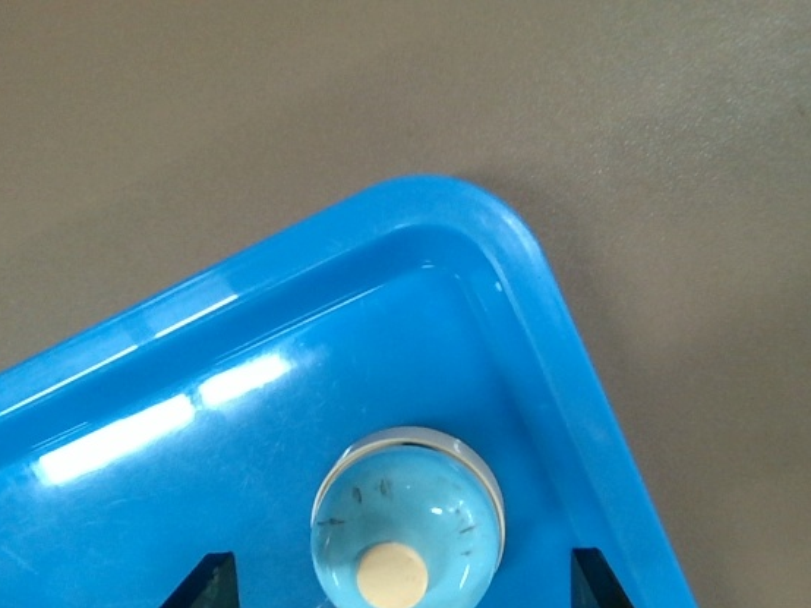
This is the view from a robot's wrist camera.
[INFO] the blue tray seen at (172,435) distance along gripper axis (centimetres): 4.0
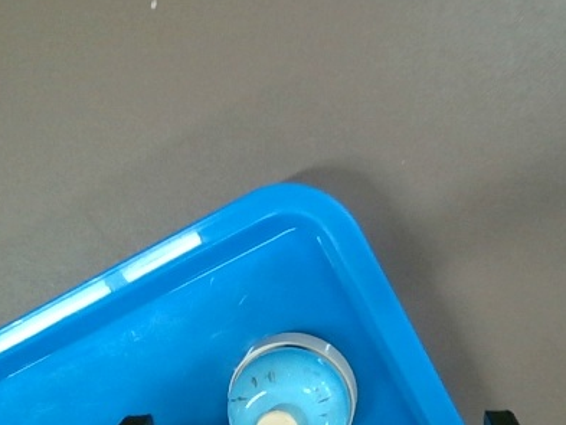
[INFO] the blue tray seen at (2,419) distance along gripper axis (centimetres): 13.7
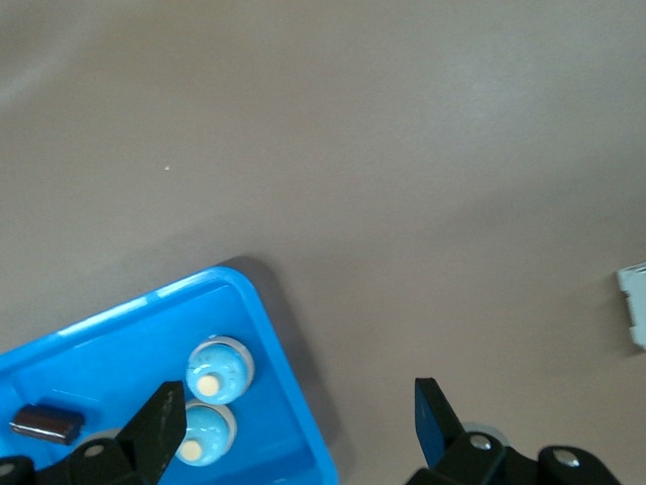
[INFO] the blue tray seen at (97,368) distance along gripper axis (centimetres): 24.0
